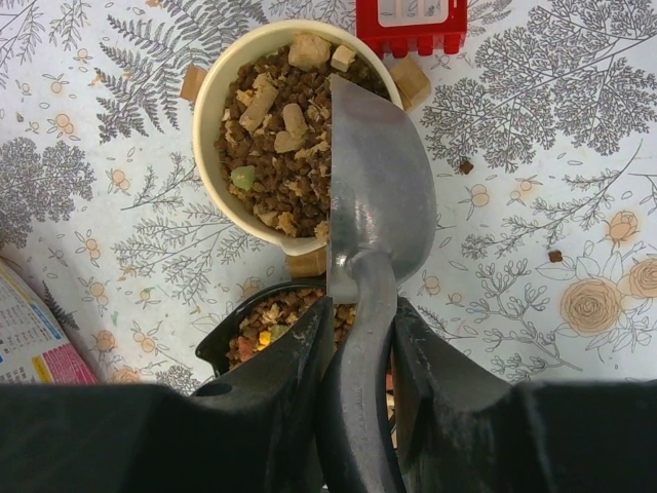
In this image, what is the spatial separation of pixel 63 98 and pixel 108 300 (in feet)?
0.52

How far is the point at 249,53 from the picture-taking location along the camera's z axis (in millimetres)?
264

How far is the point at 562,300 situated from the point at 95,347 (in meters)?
0.37

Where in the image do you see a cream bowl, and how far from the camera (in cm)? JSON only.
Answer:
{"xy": [201, 135], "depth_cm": 27.3}

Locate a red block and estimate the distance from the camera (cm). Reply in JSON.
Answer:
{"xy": [411, 21], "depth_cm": 27.8}

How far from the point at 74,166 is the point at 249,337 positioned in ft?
0.66

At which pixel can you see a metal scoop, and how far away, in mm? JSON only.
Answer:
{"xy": [379, 189], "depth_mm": 145}

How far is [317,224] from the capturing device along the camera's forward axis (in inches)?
10.15

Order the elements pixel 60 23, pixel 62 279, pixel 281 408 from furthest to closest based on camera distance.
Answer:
1. pixel 62 279
2. pixel 60 23
3. pixel 281 408

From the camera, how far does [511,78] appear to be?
275mm

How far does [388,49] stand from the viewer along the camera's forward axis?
0.922 feet

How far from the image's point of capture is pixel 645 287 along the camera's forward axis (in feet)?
0.91

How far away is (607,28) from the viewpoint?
0.843ft

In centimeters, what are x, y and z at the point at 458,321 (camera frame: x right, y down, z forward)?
(9.3, 5.4, 30.9)

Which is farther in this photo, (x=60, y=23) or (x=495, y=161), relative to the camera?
(x=60, y=23)

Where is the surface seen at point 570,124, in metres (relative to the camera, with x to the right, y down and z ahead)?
(0.154, -0.078, 0.271)

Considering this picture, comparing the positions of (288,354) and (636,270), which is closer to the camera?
(288,354)

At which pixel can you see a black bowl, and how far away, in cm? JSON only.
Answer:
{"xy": [214, 348], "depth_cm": 28.2}

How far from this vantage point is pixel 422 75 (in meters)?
0.24

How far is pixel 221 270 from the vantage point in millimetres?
344

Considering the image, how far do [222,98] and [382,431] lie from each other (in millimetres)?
241
